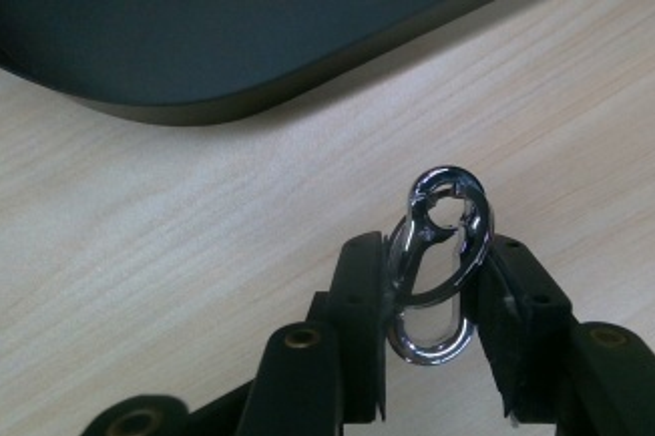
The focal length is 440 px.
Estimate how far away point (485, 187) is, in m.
0.17
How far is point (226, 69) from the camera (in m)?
0.15
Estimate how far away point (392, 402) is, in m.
0.17
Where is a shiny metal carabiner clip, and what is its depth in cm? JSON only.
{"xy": [447, 181], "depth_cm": 9.3}
